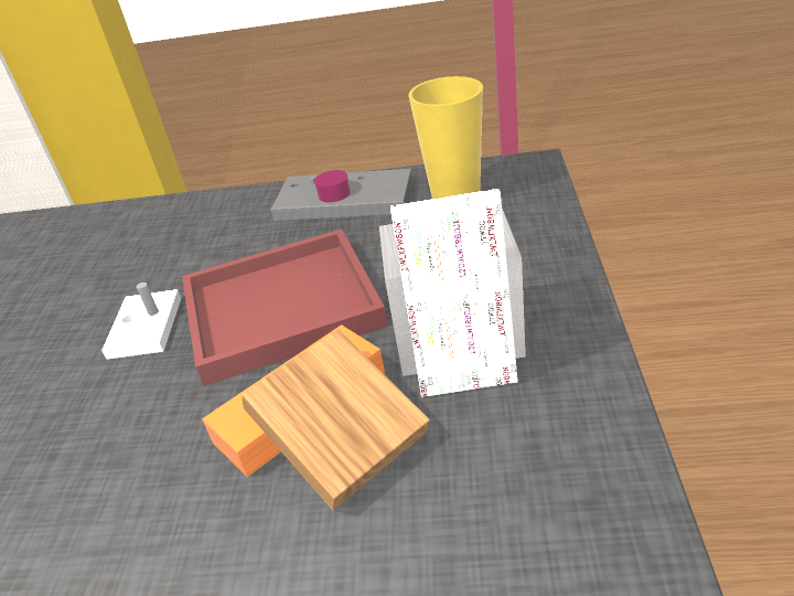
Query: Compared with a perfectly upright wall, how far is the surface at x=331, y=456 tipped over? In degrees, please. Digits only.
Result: 69
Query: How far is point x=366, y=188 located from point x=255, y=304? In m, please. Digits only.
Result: 0.192
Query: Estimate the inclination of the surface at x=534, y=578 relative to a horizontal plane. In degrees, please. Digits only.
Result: 0
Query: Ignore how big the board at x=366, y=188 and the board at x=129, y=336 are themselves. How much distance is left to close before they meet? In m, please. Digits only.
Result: 0.138
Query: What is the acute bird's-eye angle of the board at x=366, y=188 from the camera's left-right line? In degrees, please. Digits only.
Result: 7
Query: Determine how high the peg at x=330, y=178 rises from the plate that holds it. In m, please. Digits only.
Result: 0.018
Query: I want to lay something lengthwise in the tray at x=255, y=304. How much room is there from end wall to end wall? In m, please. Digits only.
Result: 0.137
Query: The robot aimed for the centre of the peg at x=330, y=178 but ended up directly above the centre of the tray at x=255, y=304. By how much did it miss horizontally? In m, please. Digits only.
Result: 0.171
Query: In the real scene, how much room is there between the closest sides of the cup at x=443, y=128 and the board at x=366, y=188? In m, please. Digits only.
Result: 0.024
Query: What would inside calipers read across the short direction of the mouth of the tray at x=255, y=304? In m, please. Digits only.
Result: 0.119
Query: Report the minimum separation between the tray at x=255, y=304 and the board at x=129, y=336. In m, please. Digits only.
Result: 0.007
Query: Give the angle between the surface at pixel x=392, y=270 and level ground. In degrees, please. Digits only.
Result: 0
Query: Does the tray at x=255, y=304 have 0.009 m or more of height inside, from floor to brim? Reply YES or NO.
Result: YES
